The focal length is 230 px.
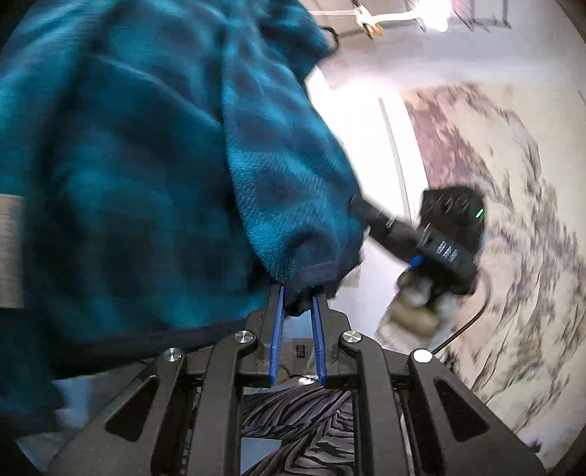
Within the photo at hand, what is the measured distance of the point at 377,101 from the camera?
1.147m

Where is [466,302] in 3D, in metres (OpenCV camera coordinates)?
(0.830, 0.315, 0.851)

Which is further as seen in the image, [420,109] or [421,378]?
[420,109]

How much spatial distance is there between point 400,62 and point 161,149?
1673 millimetres

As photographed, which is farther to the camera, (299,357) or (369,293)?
(369,293)

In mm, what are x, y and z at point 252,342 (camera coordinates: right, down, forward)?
(-14, 35, 72)

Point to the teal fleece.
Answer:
(144, 165)

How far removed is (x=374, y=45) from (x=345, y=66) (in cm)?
31.6

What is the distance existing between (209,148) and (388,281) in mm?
1094

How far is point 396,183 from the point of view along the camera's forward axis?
1065 mm

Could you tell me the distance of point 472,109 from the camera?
0.842 metres

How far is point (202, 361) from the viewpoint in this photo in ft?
0.210

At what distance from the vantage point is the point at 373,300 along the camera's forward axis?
1.080 metres

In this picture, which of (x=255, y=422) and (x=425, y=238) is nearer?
(x=425, y=238)

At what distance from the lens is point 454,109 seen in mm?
898

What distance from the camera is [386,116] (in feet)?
3.649

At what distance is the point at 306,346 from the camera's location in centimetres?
63.8

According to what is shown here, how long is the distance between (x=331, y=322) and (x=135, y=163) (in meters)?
0.116
